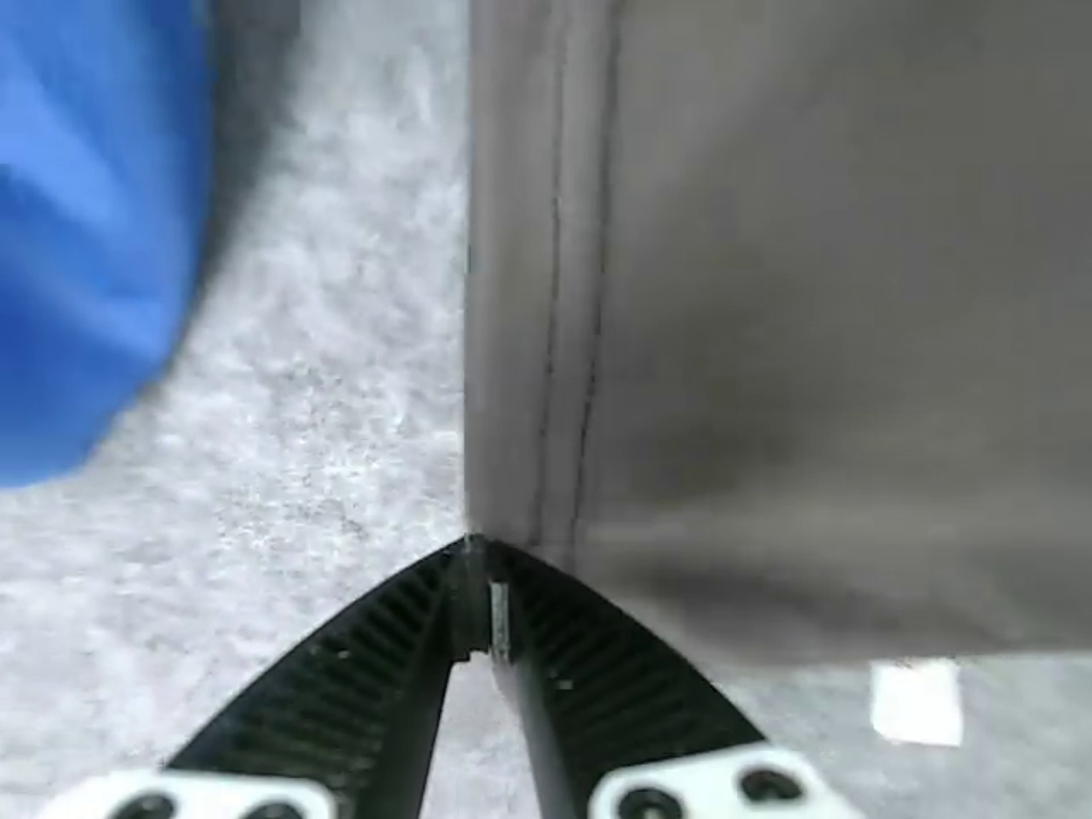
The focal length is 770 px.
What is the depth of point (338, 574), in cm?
14.6
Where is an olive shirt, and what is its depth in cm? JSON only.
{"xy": [802, 307], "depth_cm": 11.4}
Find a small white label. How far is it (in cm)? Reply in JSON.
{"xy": [917, 700], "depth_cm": 16.8}
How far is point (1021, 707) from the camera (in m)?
0.172
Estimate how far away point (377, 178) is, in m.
0.108
